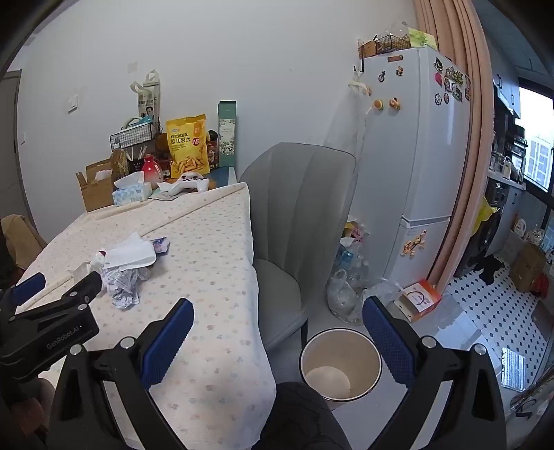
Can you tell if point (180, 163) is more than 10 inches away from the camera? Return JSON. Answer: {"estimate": true}
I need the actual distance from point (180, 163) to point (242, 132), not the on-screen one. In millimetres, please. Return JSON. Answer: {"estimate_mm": 384}
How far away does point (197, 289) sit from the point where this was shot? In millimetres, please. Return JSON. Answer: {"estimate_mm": 308}
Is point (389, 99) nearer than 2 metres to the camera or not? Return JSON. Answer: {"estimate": true}
